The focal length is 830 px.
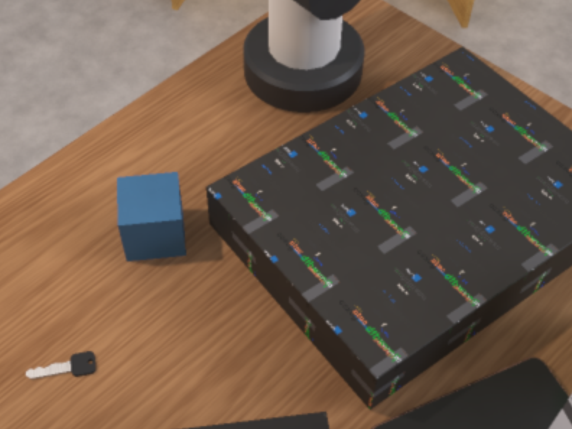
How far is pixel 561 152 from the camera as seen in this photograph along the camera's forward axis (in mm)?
683

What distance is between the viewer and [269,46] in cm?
77.3

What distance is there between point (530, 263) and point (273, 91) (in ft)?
0.924

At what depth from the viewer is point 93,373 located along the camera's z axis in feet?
2.001

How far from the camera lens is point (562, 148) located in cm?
68.6

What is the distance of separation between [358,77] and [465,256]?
23.7 cm

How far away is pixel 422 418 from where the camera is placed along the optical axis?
23.02 inches

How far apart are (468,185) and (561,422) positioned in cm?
25.2

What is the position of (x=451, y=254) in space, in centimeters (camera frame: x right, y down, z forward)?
(12.2, 3.0, 61.9)

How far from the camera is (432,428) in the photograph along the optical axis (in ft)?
1.903

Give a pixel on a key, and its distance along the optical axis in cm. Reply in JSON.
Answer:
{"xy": [72, 367], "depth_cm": 61.0}

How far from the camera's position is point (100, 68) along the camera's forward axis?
190.2cm

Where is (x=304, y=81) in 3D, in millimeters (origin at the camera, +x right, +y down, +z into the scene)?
(16, -119, 752)

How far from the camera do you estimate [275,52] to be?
0.764 metres
